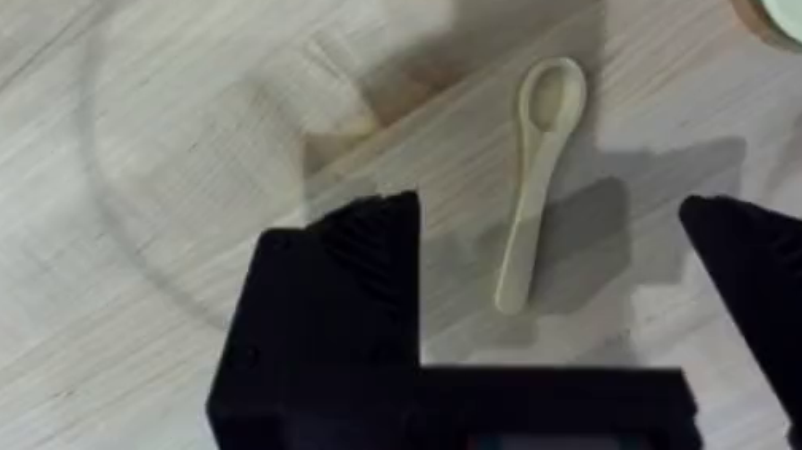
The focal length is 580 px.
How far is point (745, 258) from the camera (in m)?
0.18
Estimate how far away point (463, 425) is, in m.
0.10
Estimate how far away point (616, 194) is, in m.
0.24
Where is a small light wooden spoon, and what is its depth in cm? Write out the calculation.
Location: (551, 93)
Edges: (499, 308), (562, 57)
Apparent span = sqrt((562 - 499)^2 + (308 - 57)^2) = 259 px
Physical span: about 11.2 cm
Distance = focal length * physical span / apparent span = 580 * 11.2 / 259 = 25.1 cm
